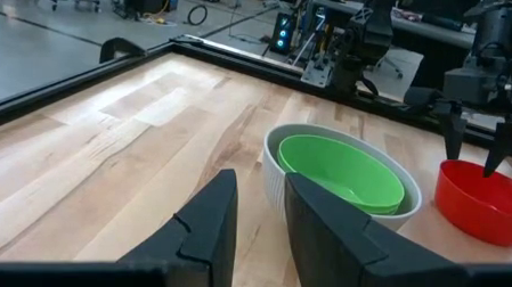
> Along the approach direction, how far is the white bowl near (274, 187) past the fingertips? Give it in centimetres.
22.5 cm
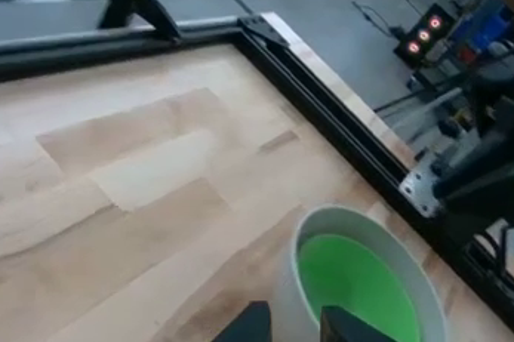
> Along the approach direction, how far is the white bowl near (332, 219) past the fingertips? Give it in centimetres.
26.9 cm
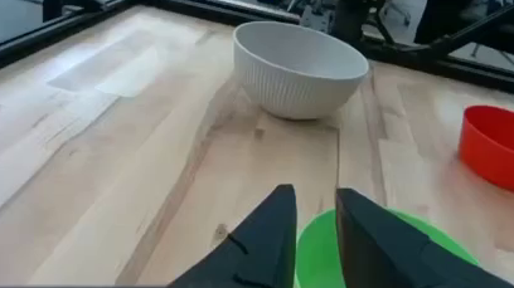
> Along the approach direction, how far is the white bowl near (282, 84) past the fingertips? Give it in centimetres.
28.4 cm
